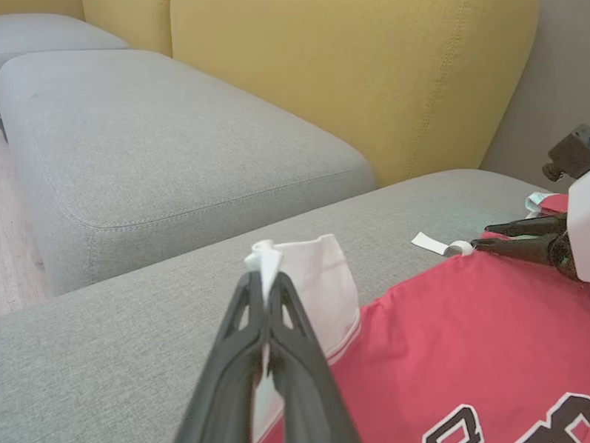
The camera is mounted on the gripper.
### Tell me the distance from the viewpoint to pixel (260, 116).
29.6 inches

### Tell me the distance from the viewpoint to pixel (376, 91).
28.7 inches

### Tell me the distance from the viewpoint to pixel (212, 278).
12.2 inches

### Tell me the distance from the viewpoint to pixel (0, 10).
74.4 inches

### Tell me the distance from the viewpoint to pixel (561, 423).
8.6 inches

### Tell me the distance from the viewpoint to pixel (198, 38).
47.7 inches

